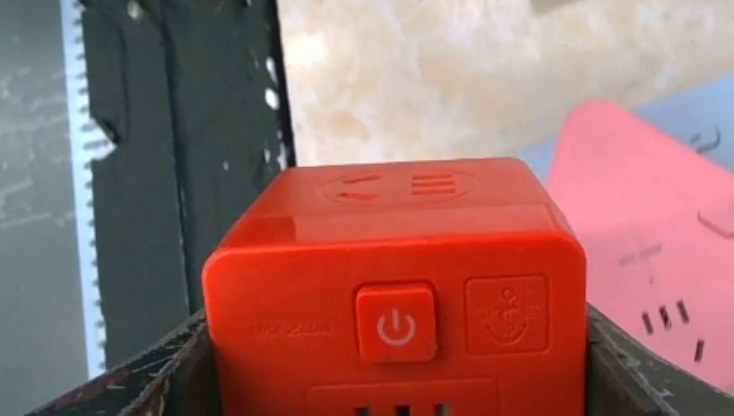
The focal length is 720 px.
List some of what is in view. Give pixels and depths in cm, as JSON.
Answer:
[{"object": "cube", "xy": [399, 368], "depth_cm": 11.0}]

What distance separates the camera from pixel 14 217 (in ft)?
1.385

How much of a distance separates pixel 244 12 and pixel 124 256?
146 millimetres

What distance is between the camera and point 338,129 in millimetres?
367

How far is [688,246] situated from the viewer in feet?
0.798

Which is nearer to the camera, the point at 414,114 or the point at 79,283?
the point at 414,114

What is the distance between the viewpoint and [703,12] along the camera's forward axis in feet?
1.024

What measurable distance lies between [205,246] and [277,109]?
81 millimetres

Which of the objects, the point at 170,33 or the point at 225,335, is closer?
the point at 225,335

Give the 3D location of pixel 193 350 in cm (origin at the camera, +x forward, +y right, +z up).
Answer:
(11.0, -2.6, -2.1)

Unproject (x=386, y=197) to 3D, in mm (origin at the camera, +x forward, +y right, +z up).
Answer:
(130, 4, 2)

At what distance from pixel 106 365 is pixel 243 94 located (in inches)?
6.32

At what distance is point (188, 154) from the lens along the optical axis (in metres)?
0.392

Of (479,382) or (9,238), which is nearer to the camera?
(479,382)

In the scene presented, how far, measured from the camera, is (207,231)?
38.3cm

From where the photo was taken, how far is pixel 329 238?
10.9cm

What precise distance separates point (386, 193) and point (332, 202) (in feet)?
0.036

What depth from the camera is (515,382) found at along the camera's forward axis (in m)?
0.109
